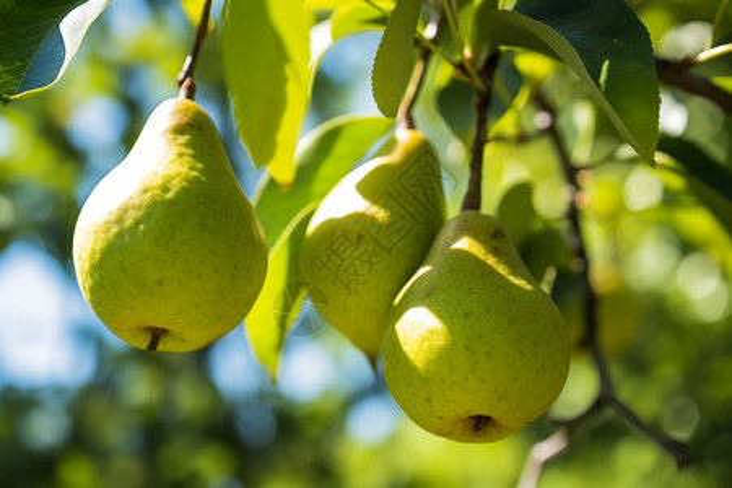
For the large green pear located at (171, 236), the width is 6.3 cm.
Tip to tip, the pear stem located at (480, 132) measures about 6.4 cm.
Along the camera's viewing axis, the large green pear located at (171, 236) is 41.9 cm out.
